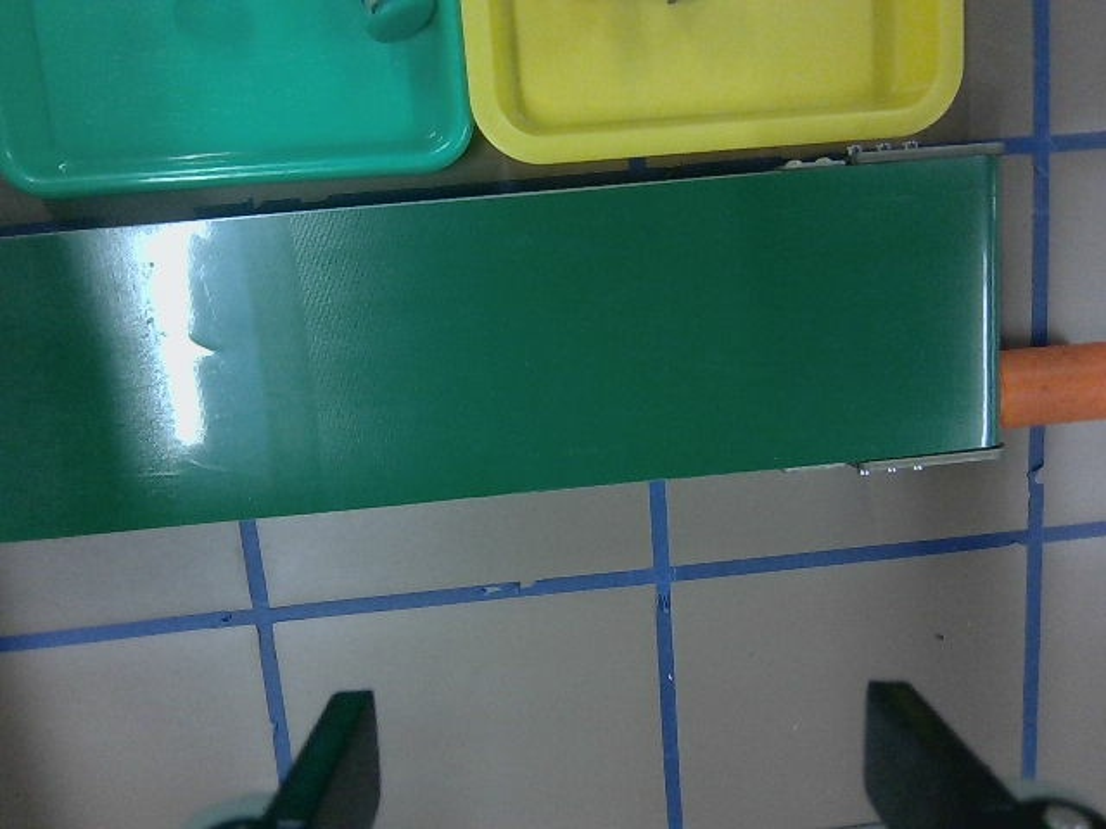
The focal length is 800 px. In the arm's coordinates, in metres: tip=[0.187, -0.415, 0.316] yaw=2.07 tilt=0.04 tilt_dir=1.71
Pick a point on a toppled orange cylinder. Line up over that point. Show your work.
Toppled orange cylinder: pixel (1055, 384)
Going straight down, the gripper lands at: (562, 474)
Offset right in the image ≈ 0.283 m
Offset up in the image ≈ 0.038 m
Image right, in the arm's axes = (cos(yaw), sin(yaw)) = (cos(2.07), sin(2.07)) = (-0.479, 0.878)
Image up, in the arm's axes = (-sin(yaw), cos(yaw)) = (-0.878, -0.479)
Move = offset right * image right + offset up * image up = 0.283 * (-0.479, 0.878) + 0.038 * (-0.878, -0.479) = (-0.169, 0.230) m
Goal = tip + move = (0.187, -0.415) + (-0.169, 0.230) = (0.018, -0.185) m
Distance to move = sqrt((-0.169)^2 + 0.230^2) = 0.285 m
Lined up already (within 0.02 m)? 0.285 >= 0.02, so no
